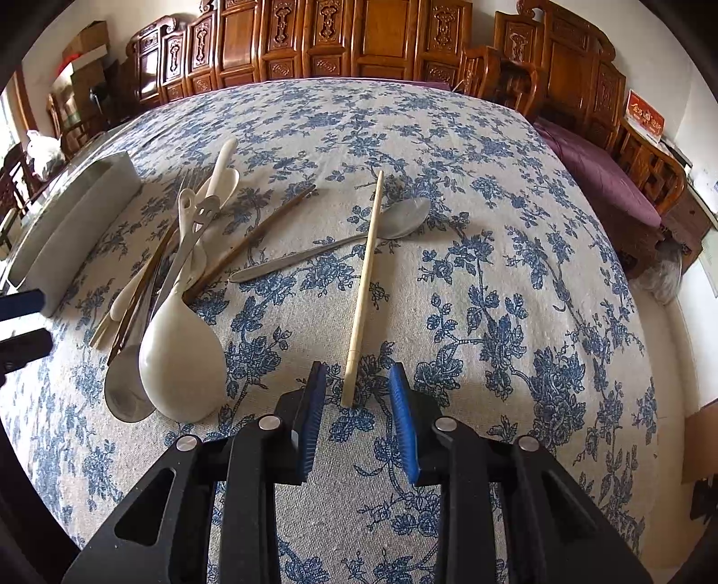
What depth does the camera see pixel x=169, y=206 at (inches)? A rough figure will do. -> 8 in.
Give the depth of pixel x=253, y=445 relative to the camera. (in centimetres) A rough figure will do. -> 7 cm.
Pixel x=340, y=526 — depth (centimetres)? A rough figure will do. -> 9 cm.
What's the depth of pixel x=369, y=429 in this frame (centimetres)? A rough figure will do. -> 12 cm.
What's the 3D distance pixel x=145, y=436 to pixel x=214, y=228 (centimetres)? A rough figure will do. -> 16 cm.
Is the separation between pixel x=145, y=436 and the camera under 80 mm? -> Nope.
